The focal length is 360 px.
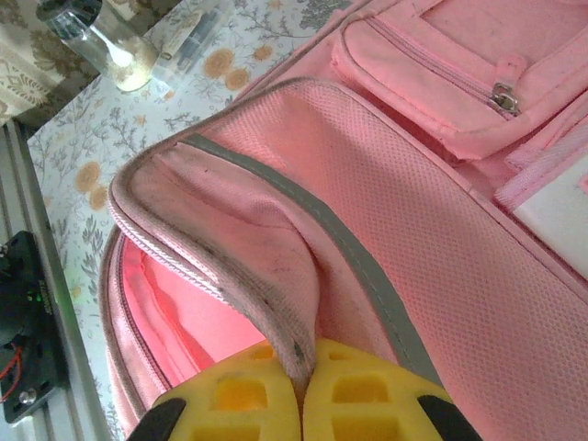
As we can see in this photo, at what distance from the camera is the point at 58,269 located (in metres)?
0.389

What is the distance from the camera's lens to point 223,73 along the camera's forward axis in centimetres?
39.3

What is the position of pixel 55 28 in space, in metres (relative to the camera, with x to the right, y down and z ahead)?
(-0.241, -0.191, 0.355)

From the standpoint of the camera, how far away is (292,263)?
11.7cm

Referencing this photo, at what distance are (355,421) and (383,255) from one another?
0.420 feet

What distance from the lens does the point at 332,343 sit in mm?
87

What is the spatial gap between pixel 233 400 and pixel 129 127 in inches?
16.58

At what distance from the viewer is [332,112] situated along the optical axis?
21.3 cm

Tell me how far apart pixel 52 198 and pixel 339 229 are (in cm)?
42.9

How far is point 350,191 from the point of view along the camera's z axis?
0.650 ft

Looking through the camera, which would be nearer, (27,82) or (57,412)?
(57,412)

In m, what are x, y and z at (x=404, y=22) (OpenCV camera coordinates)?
(0.076, -0.139, 0.250)

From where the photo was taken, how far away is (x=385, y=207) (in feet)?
0.628

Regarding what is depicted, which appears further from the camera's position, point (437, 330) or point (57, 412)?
point (57, 412)

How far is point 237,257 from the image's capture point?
4.24 inches

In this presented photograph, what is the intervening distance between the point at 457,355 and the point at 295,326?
0.356 ft

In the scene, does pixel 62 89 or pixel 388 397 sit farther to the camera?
pixel 62 89
